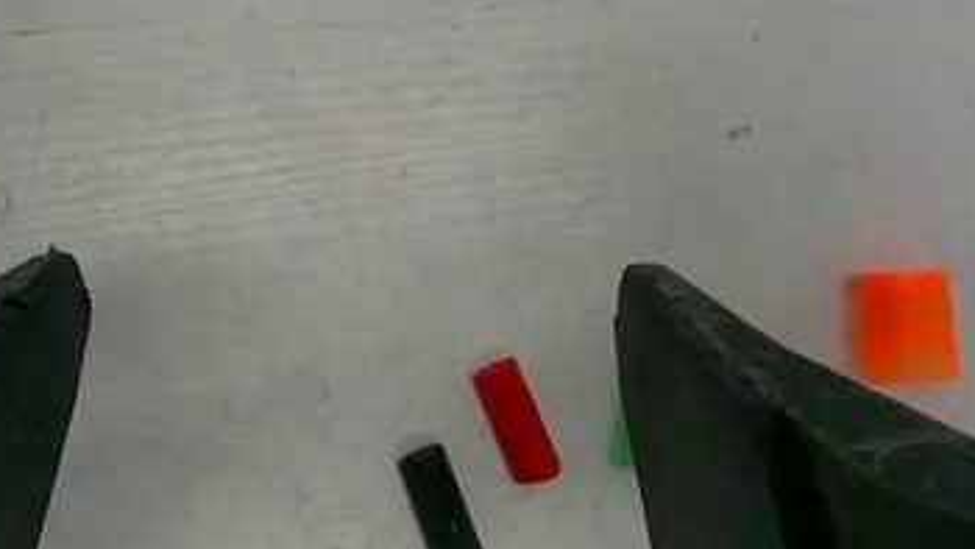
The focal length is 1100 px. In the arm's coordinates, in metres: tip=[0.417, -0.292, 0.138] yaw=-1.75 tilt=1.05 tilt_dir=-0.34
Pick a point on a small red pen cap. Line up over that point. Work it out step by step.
Small red pen cap: pixel (502, 388)
Going straight down, the gripper lands at: (237, 300)
Offset right in the picture ≈ 0.065 m
Offset up in the picture ≈ -0.022 m
Picture right, in the arm's axes = (cos(yaw), sin(yaw)) = (cos(-1.75), sin(-1.75)) = (-0.178, -0.984)
Picture up, in the arm's axes = (-sin(yaw), cos(yaw)) = (0.984, -0.178)
Move = offset right × picture right + offset up × picture up = 0.065 × (-0.178, -0.984) + (-0.022) × (0.984, -0.178) = (-0.033, -0.060) m
Goal = tip + move = (0.417, -0.292) + (-0.033, -0.060) = (0.384, -0.352) m
Length of the move = √((-0.033)² + (-0.060)²) = 0.068 m
Lined up already (within 0.02 m)? 0.068 ≥ 0.02, so no
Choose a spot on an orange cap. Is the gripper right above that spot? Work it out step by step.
Orange cap: pixel (898, 307)
Going straight down, the gripper lands at: (237, 300)
Offset right in the picture ≈ 0.179 m
Offset up in the picture ≈ -0.002 m
Picture right, in the arm's axes = (cos(yaw), sin(yaw)) = (cos(-1.75), sin(-1.75)) = (-0.178, -0.984)
Picture up, in the arm's axes = (-sin(yaw), cos(yaw)) = (0.984, -0.178)
Move = offset right × picture right + offset up × picture up = 0.179 × (-0.178, -0.984) + (-0.002) × (0.984, -0.178) = (-0.034, -0.176) m
Goal = tip + move = (0.417, -0.292) + (-0.034, -0.176) = (0.383, -0.468) m
Length of the move = √((-0.034)² + (-0.176)²) = 0.179 m
Lined up (within 0.02 m)? 0.179 ≥ 0.02, so no
